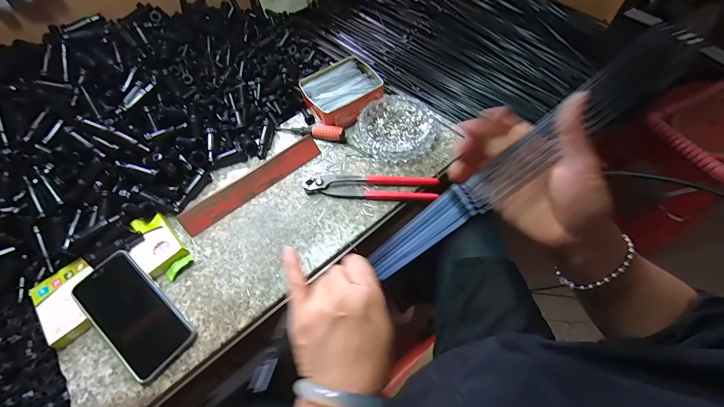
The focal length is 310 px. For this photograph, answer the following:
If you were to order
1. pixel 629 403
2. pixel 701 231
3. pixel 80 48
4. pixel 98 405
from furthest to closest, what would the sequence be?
pixel 701 231
pixel 80 48
pixel 98 405
pixel 629 403

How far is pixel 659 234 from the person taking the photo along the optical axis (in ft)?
3.548

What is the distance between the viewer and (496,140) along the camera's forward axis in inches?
11.10

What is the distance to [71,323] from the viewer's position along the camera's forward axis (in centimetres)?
39.1

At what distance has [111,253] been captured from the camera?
418 millimetres

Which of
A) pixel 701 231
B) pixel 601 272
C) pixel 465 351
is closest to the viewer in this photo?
pixel 601 272

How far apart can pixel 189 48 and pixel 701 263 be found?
171.5cm

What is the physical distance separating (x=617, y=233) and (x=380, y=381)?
230mm

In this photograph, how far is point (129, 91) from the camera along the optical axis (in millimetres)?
517

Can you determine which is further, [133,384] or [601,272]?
[133,384]

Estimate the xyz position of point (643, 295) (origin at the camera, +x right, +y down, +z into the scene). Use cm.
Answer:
(27.0, 8.9, 30.1)

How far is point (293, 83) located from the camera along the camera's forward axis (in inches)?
22.63

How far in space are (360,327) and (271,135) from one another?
406 mm

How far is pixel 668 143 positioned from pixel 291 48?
1054 millimetres

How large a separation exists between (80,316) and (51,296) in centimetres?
6.2

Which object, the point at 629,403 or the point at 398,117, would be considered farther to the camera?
the point at 398,117

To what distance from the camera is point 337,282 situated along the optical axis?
257 millimetres

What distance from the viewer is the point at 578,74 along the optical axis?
1.711 feet

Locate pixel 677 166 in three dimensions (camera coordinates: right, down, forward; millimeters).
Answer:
(911, -107, 904)

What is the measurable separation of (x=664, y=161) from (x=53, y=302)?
139.9 cm

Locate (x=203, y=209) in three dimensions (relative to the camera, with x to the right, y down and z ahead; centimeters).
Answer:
(-23.3, 0.8, 45.9)

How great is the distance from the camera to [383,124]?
1.737ft
